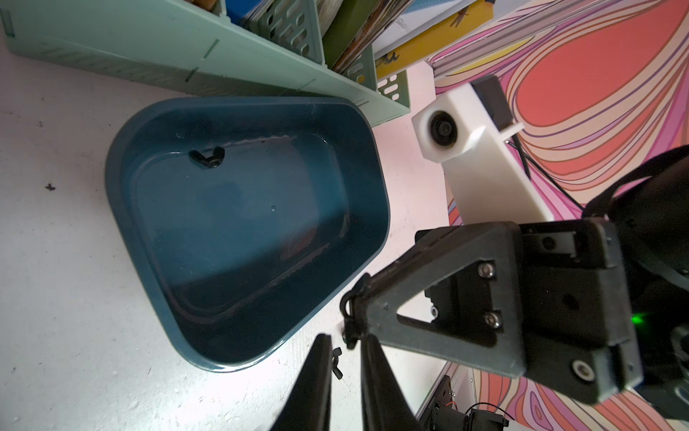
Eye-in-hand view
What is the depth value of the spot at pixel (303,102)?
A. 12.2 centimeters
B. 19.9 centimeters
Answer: B
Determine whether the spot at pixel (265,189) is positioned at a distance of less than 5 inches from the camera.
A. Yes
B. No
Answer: B
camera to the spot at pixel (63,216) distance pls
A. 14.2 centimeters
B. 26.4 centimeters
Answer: A
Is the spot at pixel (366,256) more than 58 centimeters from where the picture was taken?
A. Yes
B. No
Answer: B
